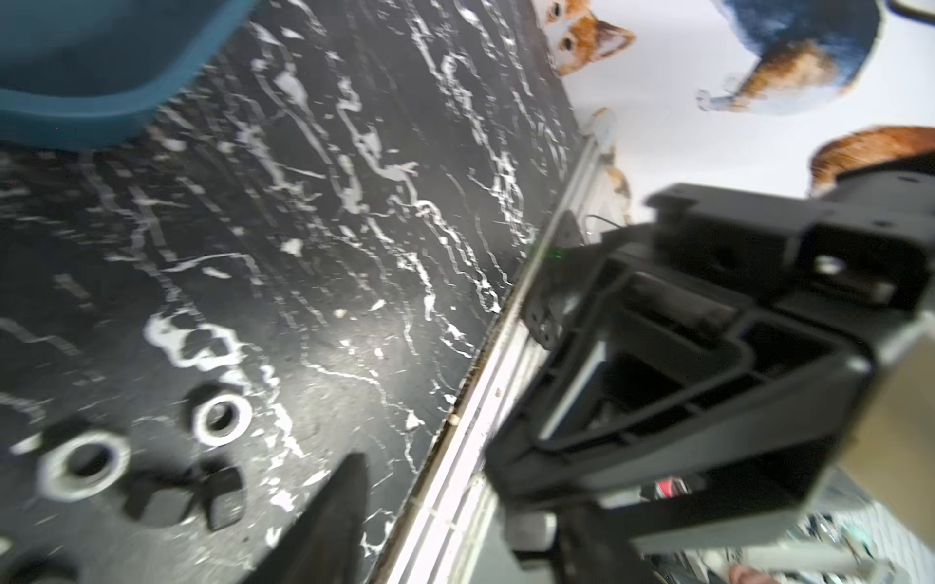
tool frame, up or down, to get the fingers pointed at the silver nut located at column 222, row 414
To aim directly at the silver nut located at column 222, row 414, the end effector must shift, in its own frame, down.
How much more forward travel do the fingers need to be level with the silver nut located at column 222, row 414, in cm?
Around 6.3 centimetres to go.
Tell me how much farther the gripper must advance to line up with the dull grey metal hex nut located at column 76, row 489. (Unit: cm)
Roughly 2.2 centimetres ahead of the tips.
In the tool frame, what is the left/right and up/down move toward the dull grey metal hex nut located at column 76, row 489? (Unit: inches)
The sideways and vertical offset from the gripper's axis to the dull grey metal hex nut located at column 76, row 489 is 6.2 inches to the left and 1.7 inches down.
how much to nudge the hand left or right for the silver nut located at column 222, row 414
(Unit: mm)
For the silver nut located at column 222, row 414: 124 millimetres to the left.
